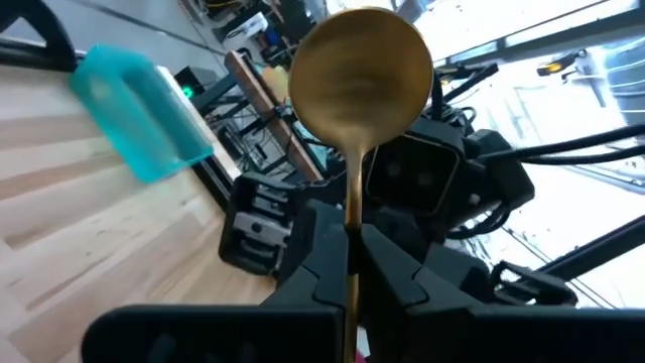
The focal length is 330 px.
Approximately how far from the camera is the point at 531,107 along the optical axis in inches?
148.49

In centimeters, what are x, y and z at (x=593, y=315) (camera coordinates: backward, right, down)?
(-3.5, 2.9, 1.4)

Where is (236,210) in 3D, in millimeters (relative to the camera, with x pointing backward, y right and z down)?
(-196, -53, 16)

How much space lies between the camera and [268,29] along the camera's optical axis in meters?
4.871

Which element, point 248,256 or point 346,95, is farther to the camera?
point 248,256

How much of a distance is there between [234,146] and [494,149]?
8.245ft

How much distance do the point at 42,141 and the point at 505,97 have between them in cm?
449.7

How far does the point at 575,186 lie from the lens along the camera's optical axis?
3434mm

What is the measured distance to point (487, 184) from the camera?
22.9 centimetres

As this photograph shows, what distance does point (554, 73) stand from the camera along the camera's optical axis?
10.003ft

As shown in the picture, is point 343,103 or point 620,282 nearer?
point 343,103

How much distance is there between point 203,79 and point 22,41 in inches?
70.37

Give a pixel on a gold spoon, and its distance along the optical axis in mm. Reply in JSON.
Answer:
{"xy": [355, 111], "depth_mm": 94}

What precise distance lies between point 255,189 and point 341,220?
64mm

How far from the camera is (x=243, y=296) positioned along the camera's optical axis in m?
0.505

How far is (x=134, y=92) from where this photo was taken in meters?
0.527

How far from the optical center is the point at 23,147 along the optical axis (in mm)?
319

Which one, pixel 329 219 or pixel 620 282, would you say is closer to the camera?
pixel 329 219
